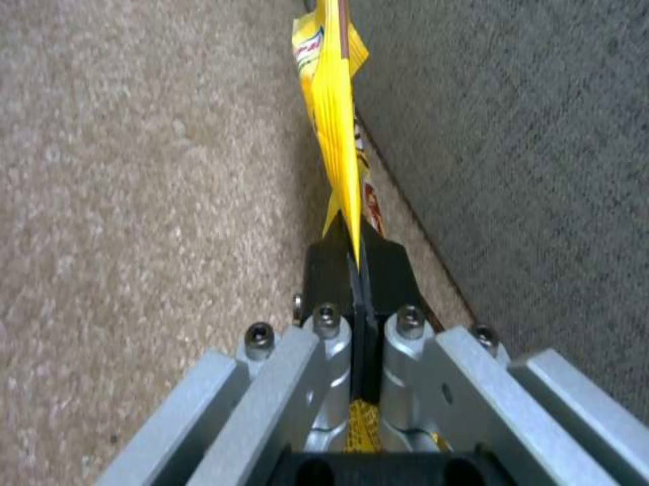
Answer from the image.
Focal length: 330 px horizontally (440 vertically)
Is the point at 90,378 or the point at 53,182 the nearer one?
=> The point at 90,378 is closer to the camera.
Depth to the point at 163,373, please.
=> About 13.6 centimeters.
Report the depth value at the point at 126,295.
=> It's about 14.1 centimeters away.
What distance is the point at 101,449 from the camera at?
=> Roughly 12.0 centimeters.
Looking at this photo, would you say the point at 551,374 is nearer to the camera than the point at 224,139? True or false?
=> True
